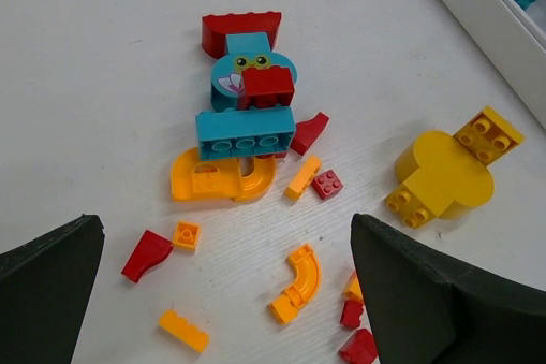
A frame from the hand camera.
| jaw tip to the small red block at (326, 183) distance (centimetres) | 16.5 |
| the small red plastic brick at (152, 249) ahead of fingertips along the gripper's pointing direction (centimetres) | 5.1 |
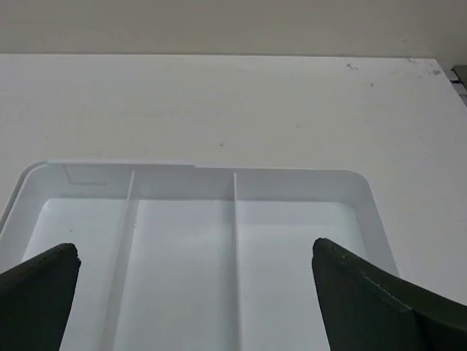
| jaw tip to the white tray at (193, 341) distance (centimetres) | 13.3 |
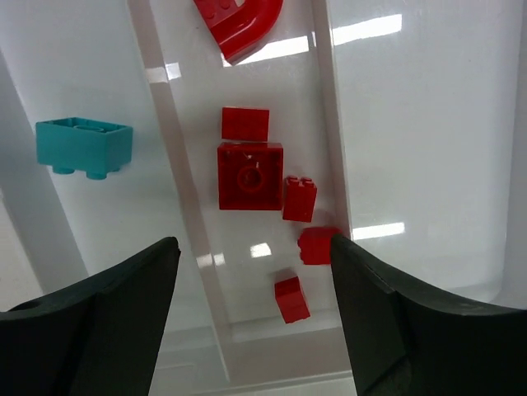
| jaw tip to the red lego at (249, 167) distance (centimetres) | 3.7 |
